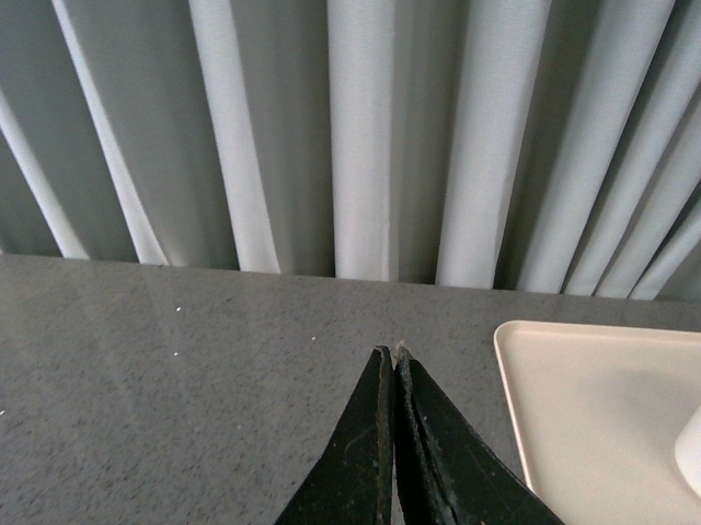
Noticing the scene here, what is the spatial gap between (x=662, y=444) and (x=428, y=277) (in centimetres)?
30.2

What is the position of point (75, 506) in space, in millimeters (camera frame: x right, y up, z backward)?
(-199, -172, -313)

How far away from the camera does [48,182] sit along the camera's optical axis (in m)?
0.512

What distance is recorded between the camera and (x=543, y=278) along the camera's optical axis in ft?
1.739

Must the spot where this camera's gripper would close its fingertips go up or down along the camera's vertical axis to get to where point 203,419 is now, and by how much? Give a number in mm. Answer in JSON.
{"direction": "down", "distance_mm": 110}

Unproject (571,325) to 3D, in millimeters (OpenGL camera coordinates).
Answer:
(242, -62, -475)

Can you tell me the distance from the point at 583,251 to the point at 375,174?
0.260 m

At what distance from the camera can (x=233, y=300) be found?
530 mm

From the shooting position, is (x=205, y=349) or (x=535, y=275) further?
(x=535, y=275)

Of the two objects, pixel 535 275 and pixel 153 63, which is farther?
pixel 535 275

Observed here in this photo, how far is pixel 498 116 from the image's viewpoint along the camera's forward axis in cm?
41.5

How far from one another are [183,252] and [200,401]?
0.797ft

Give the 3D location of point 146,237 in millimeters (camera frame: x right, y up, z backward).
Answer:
(-258, 40, -553)

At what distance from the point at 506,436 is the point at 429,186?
0.275 meters

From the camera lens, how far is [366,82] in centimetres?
40.7

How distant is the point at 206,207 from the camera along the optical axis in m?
0.556

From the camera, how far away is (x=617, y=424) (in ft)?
1.245

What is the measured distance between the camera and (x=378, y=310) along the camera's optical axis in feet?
1.694

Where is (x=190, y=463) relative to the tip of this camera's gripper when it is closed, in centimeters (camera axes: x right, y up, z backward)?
(-13.5, -13.3, -24.2)

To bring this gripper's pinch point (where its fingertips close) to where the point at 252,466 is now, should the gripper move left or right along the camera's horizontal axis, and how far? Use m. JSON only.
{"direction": "left", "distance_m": 0.085}

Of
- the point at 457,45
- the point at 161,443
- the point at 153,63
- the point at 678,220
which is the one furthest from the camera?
the point at 678,220

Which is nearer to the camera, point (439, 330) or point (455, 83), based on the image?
point (455, 83)

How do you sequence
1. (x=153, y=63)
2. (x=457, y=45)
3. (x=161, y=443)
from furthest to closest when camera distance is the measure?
(x=153, y=63) > (x=457, y=45) > (x=161, y=443)

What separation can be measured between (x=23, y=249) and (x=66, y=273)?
115mm

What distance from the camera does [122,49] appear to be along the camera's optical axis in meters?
0.414

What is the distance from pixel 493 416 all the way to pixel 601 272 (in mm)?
246

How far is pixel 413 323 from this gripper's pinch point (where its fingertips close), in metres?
0.402
